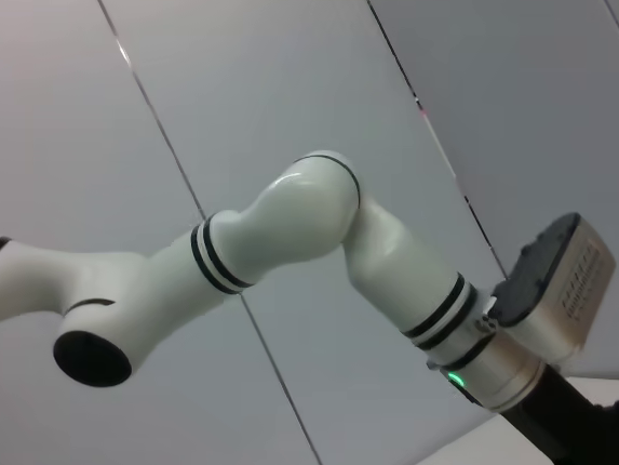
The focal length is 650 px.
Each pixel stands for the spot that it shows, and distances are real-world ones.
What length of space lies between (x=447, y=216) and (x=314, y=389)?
0.343 metres

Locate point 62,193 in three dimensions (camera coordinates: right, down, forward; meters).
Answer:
(-0.340, -0.054, 0.910)

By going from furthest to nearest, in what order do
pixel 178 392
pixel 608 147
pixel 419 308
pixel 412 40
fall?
pixel 412 40, pixel 178 392, pixel 608 147, pixel 419 308

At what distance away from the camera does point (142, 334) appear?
1.584 ft

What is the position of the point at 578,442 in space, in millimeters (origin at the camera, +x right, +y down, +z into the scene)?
(191, 149, 468)

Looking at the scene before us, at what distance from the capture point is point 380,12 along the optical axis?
1069 mm

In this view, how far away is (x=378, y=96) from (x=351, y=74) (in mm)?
56

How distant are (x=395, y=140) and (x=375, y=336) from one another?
0.313 m

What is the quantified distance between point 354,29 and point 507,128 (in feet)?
1.014

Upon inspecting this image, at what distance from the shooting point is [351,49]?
1.050 metres

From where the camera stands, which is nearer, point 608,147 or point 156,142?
point 608,147

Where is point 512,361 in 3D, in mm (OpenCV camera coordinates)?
(141, 90, 457)

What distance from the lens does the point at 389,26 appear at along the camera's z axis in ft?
3.495

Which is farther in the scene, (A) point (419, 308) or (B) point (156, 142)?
(B) point (156, 142)

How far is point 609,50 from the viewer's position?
2.368 feet

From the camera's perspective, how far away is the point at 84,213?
0.912 m

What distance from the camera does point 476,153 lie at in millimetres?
987

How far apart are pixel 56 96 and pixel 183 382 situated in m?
0.437

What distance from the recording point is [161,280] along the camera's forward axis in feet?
1.603

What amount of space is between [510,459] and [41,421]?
0.599 meters

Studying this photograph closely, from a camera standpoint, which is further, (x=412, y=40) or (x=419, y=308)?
(x=412, y=40)

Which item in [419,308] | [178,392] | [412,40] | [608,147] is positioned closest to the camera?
[419,308]

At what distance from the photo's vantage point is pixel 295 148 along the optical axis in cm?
99.8
